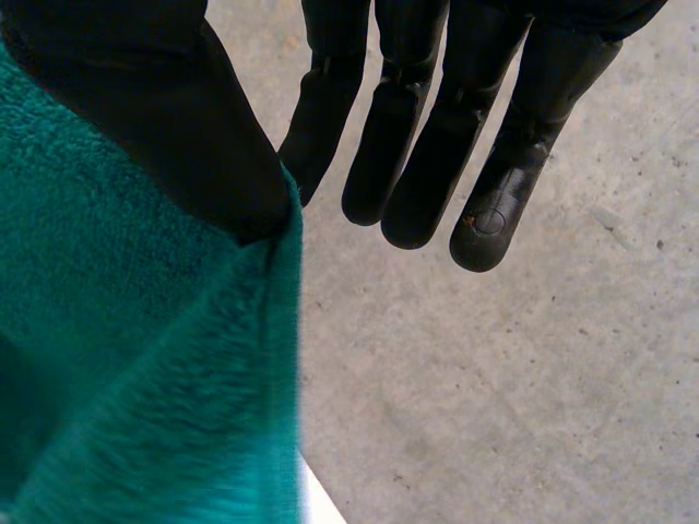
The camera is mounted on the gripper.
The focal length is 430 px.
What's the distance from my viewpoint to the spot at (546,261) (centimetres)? 60.4 cm
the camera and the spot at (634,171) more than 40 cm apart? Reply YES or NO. YES
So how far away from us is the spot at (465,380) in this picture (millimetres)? 621 mm
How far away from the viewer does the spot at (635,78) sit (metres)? 0.591 m
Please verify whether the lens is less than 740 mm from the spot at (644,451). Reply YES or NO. YES
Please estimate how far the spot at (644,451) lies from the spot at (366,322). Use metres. 0.404 m
